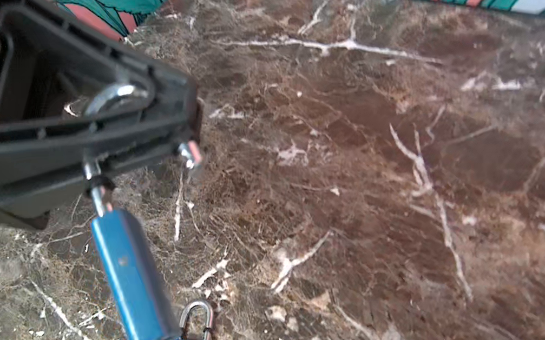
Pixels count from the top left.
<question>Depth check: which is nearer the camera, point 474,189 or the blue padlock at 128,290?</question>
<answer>the blue padlock at 128,290</answer>
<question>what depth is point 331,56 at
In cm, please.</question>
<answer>48.1 cm</answer>
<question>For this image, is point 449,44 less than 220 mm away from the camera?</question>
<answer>no</answer>
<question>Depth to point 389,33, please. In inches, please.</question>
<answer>19.1 in</answer>
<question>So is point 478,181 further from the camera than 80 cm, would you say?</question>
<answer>no</answer>
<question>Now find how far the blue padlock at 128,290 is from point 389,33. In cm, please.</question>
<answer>45.6 cm</answer>
